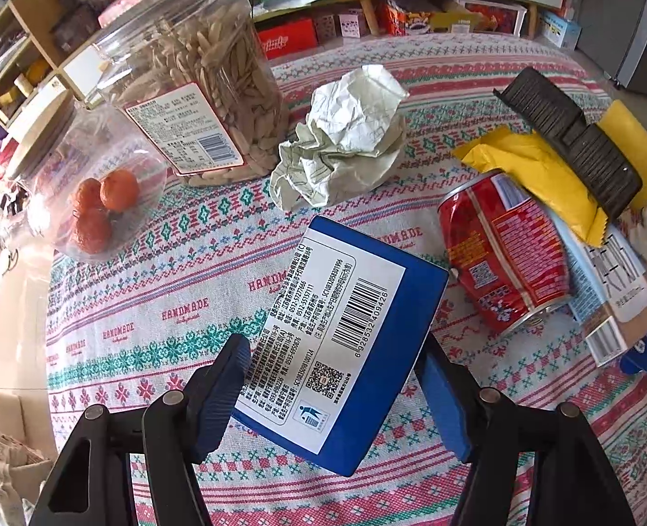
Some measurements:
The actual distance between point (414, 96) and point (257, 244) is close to 17.8 cm.
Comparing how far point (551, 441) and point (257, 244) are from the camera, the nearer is point (551, 441).
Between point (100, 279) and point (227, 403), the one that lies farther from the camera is point (100, 279).
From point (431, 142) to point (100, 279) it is 28.2 cm.
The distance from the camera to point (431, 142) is 19.6 cm.
